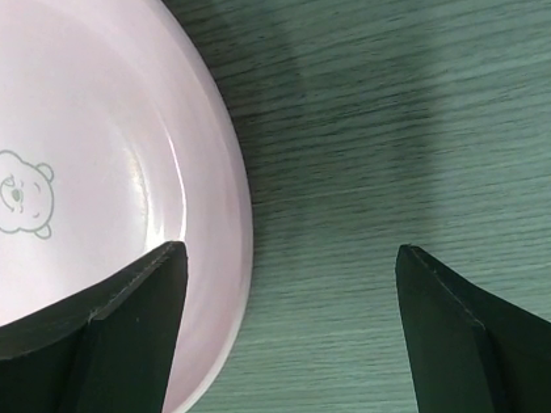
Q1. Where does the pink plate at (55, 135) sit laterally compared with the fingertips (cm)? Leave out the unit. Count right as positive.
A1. -8.1

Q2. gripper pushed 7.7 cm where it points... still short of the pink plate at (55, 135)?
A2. No.

